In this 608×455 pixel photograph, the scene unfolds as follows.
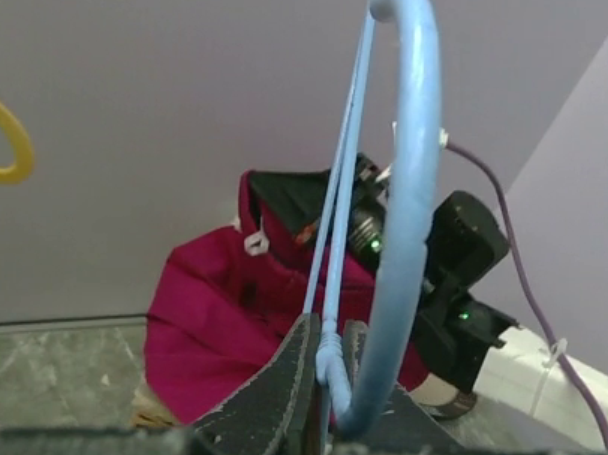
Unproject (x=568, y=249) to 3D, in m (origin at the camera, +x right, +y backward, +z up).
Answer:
(0.428, -0.912, -0.035)

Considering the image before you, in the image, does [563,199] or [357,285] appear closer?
[357,285]

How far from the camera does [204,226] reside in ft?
2.663

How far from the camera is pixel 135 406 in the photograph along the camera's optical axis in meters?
0.558

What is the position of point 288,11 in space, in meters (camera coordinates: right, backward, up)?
(-0.016, -0.656, 0.235)

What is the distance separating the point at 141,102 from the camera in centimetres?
66.2

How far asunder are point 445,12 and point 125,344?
1.975 feet

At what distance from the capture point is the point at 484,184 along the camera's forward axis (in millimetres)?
983

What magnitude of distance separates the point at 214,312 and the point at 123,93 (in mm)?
250

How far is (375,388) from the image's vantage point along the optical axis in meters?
0.075

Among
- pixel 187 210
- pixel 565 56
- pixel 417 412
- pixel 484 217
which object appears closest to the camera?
pixel 417 412

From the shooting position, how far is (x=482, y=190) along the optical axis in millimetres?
989

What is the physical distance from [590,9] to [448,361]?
0.618m

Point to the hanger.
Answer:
(409, 168)

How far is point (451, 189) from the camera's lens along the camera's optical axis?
954 millimetres

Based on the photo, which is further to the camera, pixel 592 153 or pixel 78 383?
pixel 592 153

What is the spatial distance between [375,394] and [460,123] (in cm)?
84.7

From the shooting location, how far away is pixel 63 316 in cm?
81.2
